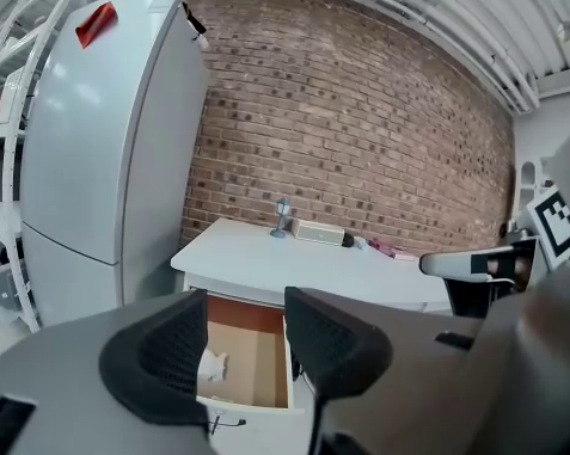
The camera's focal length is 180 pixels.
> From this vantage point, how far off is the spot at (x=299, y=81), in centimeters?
Around 85.4cm.
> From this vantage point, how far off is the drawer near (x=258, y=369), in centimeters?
Around 45.4cm.
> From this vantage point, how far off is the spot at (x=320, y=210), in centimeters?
Around 104.4cm.
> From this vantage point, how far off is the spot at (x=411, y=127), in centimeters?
Around 103.7cm.
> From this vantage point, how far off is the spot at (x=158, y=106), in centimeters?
Around 37.7cm.
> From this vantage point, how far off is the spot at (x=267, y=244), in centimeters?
Around 71.7cm.
